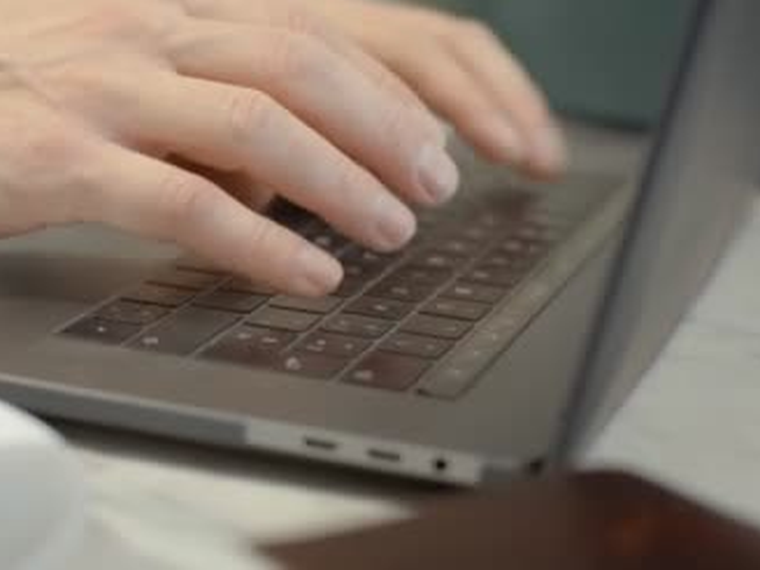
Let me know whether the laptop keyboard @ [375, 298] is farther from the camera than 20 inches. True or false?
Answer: True
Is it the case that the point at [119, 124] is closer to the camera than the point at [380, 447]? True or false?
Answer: False
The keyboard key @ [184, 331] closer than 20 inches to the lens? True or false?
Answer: False
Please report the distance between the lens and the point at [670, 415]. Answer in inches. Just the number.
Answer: 27.9
